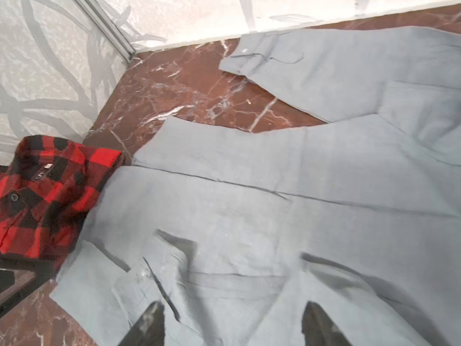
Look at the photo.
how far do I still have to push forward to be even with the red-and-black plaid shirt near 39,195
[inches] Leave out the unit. 11.3
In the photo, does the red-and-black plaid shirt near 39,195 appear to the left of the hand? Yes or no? Yes.
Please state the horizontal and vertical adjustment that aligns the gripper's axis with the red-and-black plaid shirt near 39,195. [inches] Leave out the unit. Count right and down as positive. (-11.9, 5.0)
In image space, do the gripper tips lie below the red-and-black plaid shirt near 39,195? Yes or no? Yes.
